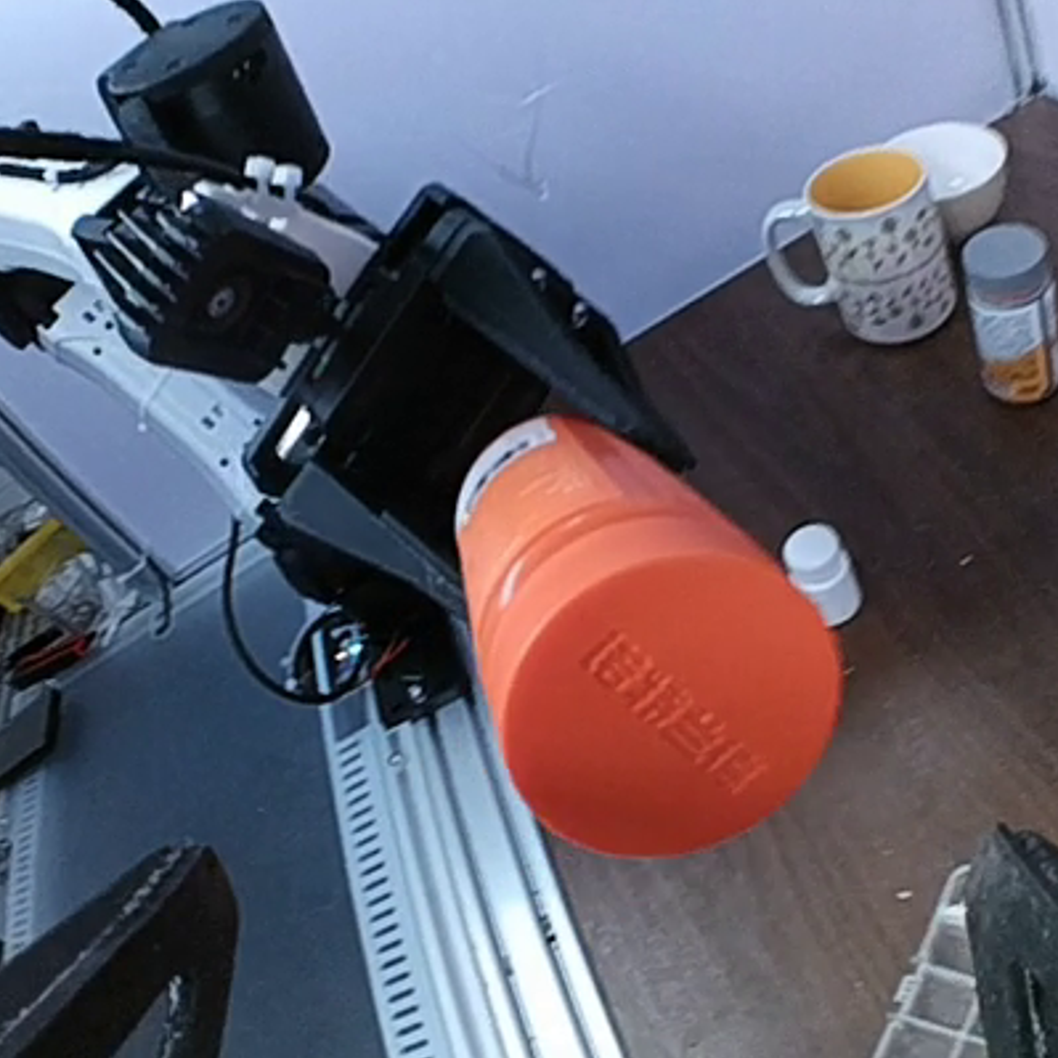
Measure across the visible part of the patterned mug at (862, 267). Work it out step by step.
True size ~ 13.6 cm
Edge pixels: (828, 163), (888, 344)
Size in the image = sqrt((888 - 828)**2 + (344 - 163)**2) = 191 px
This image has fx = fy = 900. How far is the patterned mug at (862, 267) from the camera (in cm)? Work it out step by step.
Distance from the camera = focal length * true size / size in the image = 900 * 13.6 / 191 = 64.1 cm
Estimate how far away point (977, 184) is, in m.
0.613
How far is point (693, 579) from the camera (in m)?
0.117
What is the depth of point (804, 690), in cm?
12.4
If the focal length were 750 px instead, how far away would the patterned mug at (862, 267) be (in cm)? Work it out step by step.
Distance from the camera = focal length * true size / size in the image = 750 * 13.6 / 191 = 53.4 cm
